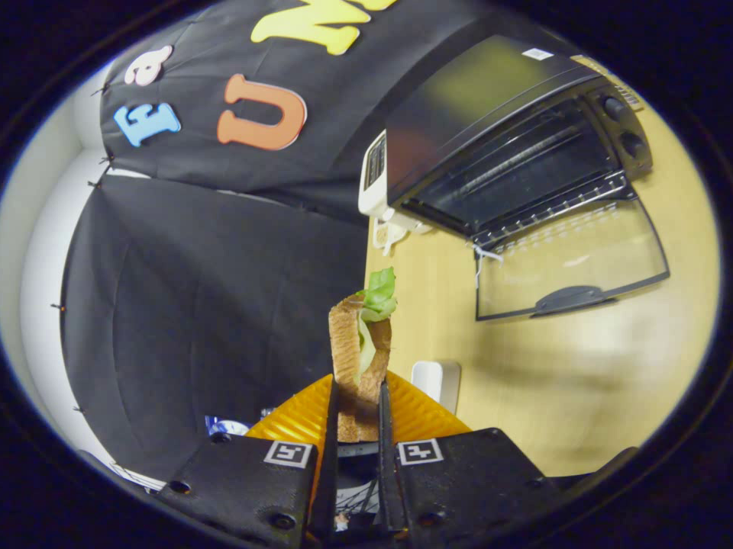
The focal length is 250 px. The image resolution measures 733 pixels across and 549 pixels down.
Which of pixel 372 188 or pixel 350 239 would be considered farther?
pixel 350 239

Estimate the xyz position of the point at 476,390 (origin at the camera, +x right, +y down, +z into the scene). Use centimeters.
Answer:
(17.6, 20.9, 32.1)

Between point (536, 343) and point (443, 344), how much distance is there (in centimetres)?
18.4

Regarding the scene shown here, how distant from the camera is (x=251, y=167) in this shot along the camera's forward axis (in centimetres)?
70.5

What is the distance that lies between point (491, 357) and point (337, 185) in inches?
28.88

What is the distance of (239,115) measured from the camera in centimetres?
50.4

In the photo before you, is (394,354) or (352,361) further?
(394,354)

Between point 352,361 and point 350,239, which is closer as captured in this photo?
point 352,361

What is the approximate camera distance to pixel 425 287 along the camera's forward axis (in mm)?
521

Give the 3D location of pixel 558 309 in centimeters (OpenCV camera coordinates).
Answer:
(26.5, 5.3, 25.7)

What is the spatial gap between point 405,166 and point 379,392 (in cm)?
27.8

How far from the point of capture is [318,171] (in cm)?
72.8

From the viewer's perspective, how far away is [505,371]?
0.971ft

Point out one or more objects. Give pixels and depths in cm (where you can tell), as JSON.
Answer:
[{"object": "orange ridged plate", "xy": [294, 415], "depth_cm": 8.8}, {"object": "wire rack", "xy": [552, 210]}, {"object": "white appliance", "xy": [376, 179]}, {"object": "wooden table", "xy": [550, 396]}, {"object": "toaster oven", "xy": [511, 137]}]

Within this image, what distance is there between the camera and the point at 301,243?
2.995 feet

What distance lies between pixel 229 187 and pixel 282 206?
0.237m

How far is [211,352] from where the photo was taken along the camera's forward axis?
2.328 feet

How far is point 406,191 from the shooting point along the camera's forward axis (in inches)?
10.45
